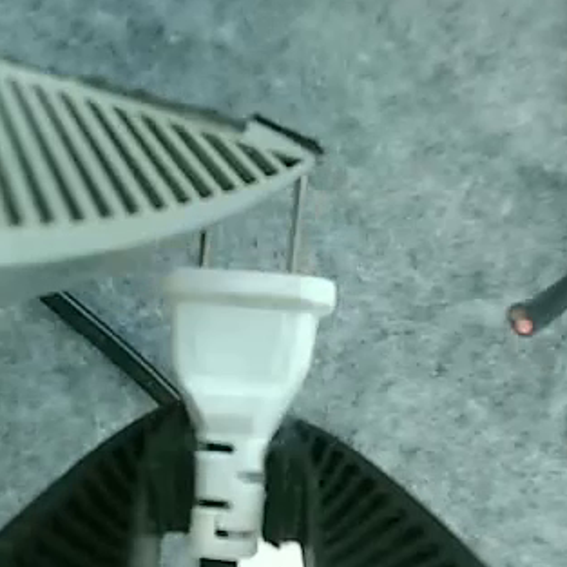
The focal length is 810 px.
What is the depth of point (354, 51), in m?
0.198
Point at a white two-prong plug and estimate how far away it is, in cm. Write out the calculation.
Pixel: (238, 337)
Endpoints: (234, 561), (252, 270)
Apparent span = √((252 - 234)² + (561 - 270)²) = 292 px
Real span ≈ 4.2 cm
Depth = focal length · real span / apparent span = 810 · 4.2 / 292 = 11.7 cm
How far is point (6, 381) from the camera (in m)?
0.188
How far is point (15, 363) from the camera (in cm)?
18.8
